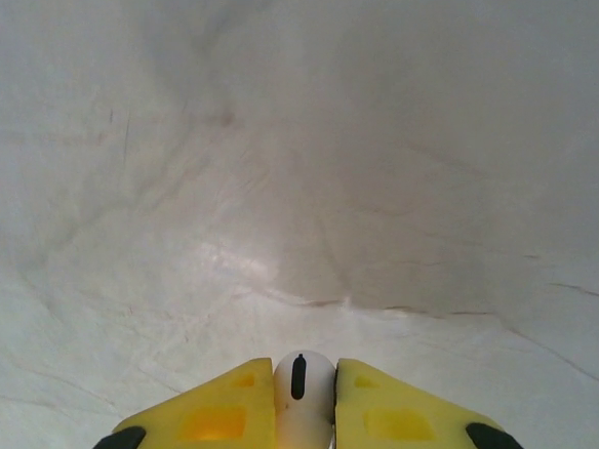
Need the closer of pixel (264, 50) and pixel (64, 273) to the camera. Pixel (264, 50)
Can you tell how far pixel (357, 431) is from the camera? 6.1 cm
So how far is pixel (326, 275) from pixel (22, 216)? 9.3 cm
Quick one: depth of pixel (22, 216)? 12.0 cm
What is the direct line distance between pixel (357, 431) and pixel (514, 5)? 8.4 cm
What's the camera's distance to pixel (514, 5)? 7.9 cm
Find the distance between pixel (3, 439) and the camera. 16.2 cm
